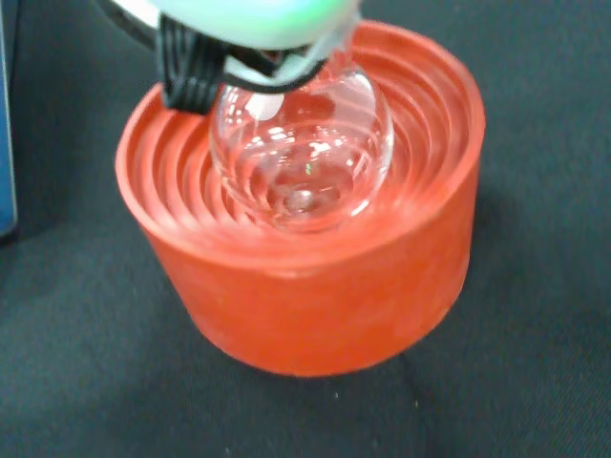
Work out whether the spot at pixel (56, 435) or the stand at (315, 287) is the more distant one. The spot at pixel (56, 435), by depth.
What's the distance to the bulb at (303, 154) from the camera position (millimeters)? That's 150 millimeters.
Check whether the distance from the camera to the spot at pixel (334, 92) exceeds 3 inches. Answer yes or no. yes
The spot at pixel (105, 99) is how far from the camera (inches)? Looks like 10.2 inches.
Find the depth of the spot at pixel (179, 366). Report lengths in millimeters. It's roughly 167 millimeters from the lens.
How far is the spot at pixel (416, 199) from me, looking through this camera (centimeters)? 13.8 centimeters from the camera.
